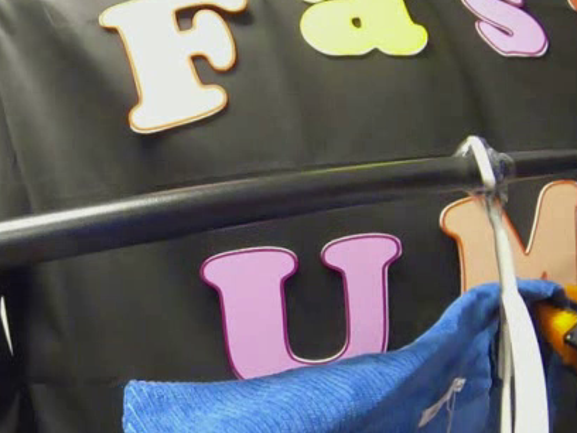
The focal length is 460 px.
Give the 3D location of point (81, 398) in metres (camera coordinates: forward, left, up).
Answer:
(0.636, 0.326, -0.347)

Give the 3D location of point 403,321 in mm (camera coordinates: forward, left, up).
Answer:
(693, -193, -176)

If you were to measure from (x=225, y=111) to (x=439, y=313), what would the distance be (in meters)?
0.497

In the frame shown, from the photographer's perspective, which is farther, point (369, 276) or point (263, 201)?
point (369, 276)

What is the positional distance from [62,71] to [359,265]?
0.627 meters

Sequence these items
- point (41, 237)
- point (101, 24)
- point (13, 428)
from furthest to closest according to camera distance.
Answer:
point (101, 24) → point (13, 428) → point (41, 237)

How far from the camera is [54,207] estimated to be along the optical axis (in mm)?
686

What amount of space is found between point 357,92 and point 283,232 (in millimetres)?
293

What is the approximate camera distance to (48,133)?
695 mm

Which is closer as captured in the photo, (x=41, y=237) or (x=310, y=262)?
(x=41, y=237)

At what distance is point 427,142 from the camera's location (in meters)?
0.735

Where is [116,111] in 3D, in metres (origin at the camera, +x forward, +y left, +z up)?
(0.706, 0.275, 0.208)

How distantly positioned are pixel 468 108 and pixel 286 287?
0.483 meters

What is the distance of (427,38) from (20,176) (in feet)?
2.597

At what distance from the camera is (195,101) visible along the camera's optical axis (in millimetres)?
710

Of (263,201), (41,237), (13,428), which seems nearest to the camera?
(41,237)

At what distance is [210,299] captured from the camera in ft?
2.223

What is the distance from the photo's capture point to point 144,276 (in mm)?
673

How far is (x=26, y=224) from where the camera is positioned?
0.396 ft

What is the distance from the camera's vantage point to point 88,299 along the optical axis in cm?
66.2

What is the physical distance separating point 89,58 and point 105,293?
47.5 centimetres

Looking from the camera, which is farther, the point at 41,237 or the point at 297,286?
the point at 297,286

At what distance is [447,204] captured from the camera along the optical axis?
2.340 feet
